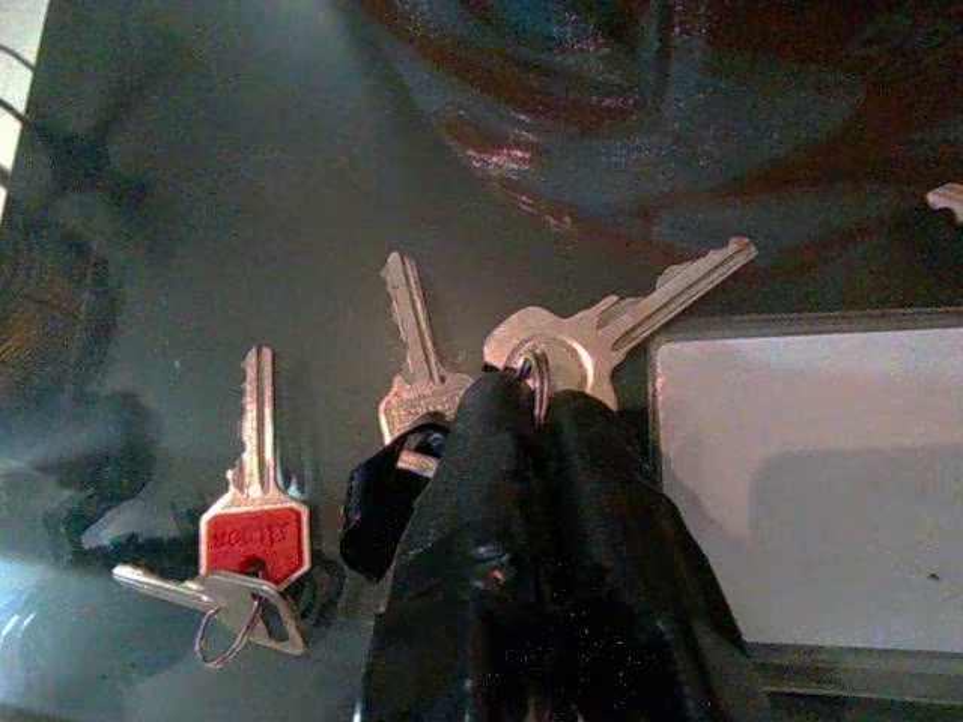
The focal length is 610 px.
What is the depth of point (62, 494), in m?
0.146
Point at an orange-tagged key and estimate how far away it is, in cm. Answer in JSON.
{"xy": [256, 530], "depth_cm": 11.7}
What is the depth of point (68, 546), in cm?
14.1
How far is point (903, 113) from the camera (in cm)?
11.2
